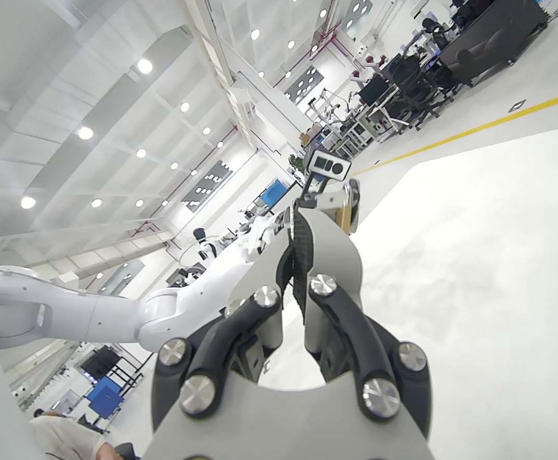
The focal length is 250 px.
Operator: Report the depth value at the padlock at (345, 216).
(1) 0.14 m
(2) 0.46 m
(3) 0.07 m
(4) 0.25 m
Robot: (4)
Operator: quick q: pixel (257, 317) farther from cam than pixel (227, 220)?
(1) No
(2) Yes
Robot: (1)
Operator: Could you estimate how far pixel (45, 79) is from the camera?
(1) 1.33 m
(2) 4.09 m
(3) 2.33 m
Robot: (3)
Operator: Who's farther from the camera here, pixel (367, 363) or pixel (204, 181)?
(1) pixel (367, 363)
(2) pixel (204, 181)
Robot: (2)
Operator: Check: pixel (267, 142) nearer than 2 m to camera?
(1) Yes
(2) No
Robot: (2)
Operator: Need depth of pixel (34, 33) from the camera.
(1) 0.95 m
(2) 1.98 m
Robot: (2)
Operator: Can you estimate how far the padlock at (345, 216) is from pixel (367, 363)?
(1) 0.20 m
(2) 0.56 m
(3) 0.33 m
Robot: (1)
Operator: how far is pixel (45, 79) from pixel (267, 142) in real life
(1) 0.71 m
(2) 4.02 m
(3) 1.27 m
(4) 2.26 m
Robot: (2)
